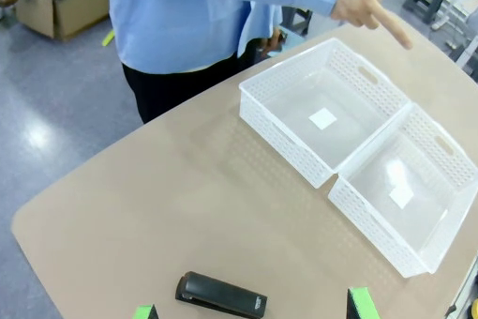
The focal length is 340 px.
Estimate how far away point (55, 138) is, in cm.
157.2
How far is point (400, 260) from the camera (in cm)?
48.7
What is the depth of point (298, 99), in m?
0.64
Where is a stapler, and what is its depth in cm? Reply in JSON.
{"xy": [221, 296], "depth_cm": 41.3}
